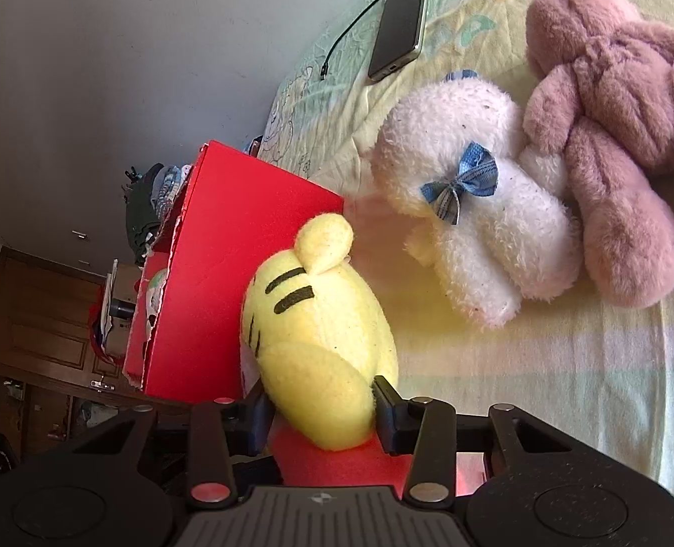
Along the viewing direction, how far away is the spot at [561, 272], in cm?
12.1
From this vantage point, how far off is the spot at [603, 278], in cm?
10.1
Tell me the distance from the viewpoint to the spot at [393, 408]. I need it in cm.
10.0
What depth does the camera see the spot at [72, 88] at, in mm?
672
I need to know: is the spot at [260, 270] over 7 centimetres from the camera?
Yes
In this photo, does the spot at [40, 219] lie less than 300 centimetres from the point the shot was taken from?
Yes
